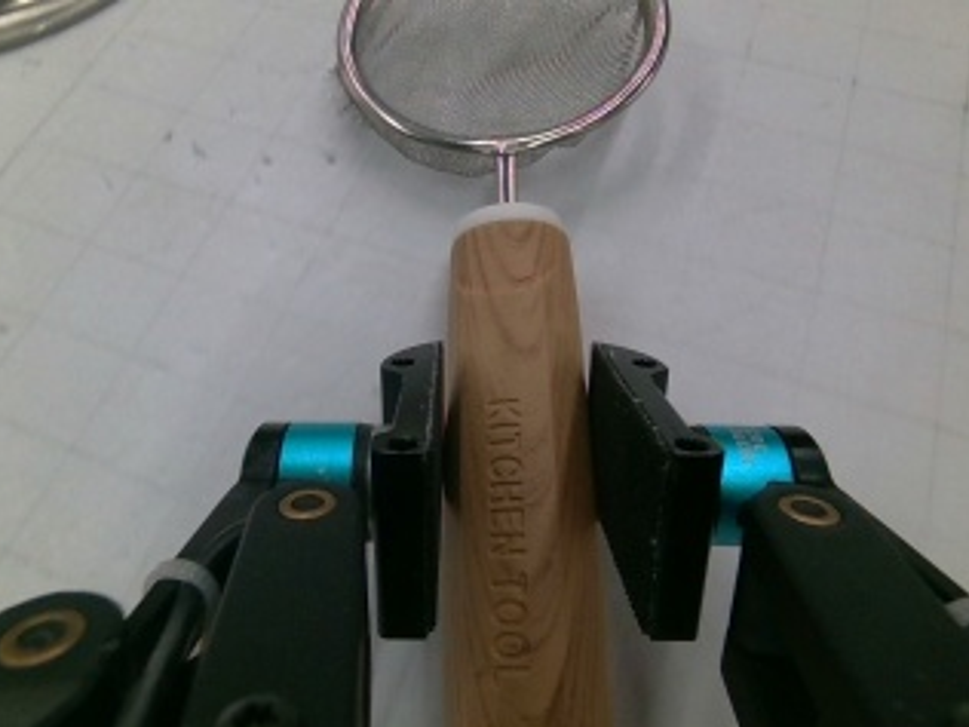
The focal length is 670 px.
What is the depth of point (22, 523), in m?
0.116
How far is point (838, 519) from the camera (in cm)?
6.7
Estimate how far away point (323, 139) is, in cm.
15.2
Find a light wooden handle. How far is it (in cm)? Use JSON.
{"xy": [522, 593], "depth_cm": 8.2}
